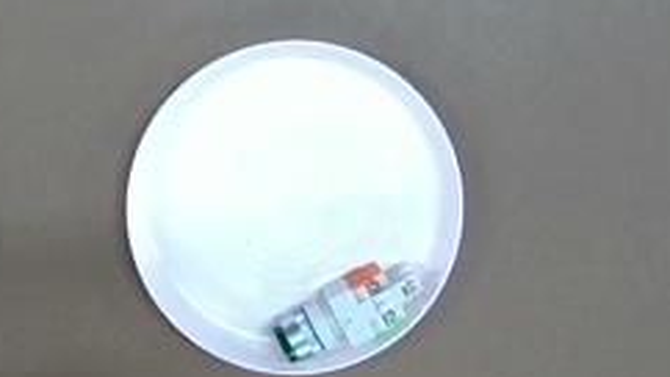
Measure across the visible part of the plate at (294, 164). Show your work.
Actual span ≈ 18.3 cm
Edges: (128, 207), (460, 207)
Span in the image = 460 − 128 = 332 px
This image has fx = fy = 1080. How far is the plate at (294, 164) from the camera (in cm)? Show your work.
Distance = focal length × actual span / span in the image = 1080 × 18.3 / 332 = 59.5 cm
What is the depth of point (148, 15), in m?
0.596
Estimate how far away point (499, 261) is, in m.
0.604
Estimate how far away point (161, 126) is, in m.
0.590
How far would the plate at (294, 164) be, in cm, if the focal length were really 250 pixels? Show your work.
Distance = focal length × actual span / span in the image = 250 × 18.3 / 332 = 13.8 cm
